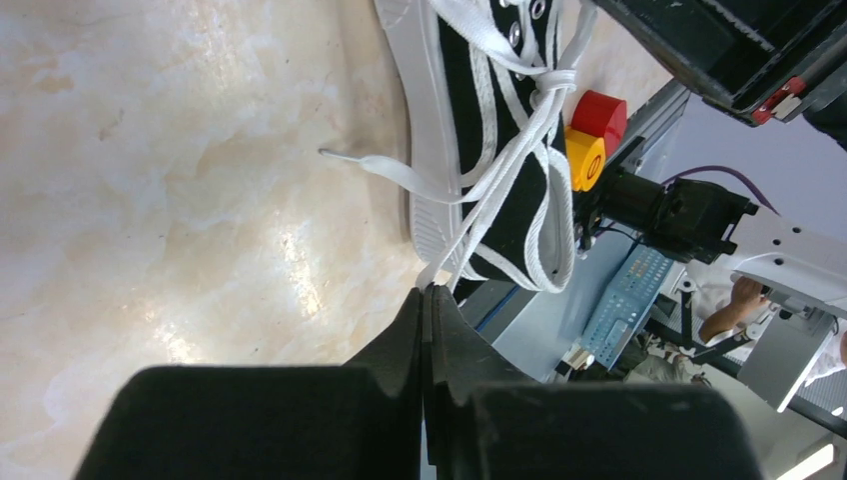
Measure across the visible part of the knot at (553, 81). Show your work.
Physical span ~ 1.6 cm
Edge pixels: (536, 82), (574, 80)
Span in the image = sqrt((574 - 536)**2 + (82 - 80)**2) = 38 px
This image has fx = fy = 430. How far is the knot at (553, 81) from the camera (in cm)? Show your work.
Depth = focal length * physical span / span in the image = 430 * 1.6 / 38 = 18.1 cm
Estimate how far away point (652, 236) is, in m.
0.49
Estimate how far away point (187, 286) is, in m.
0.17
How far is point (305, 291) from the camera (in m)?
0.22
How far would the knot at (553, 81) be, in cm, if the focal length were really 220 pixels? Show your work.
Depth = focal length * physical span / span in the image = 220 * 1.6 / 38 = 9.3 cm
